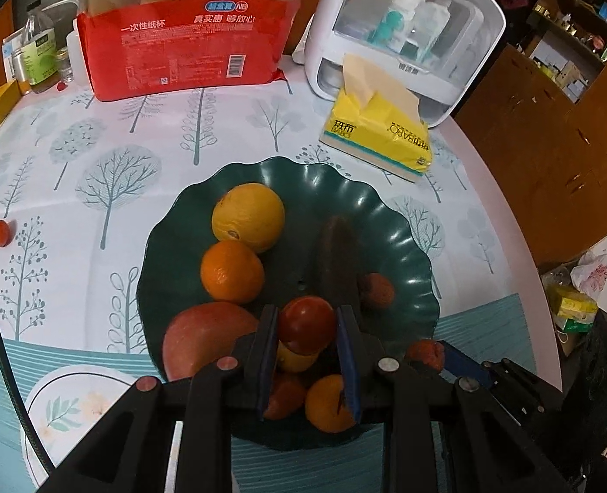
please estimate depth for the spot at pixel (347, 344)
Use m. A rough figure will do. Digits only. 0.09
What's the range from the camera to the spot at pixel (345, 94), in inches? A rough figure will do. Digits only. 12
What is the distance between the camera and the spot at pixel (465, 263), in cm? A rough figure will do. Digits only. 29
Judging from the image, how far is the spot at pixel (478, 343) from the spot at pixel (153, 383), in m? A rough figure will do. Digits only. 0.31
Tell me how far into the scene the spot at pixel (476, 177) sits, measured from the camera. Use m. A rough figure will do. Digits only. 0.40
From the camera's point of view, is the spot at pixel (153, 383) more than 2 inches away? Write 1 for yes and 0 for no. 1
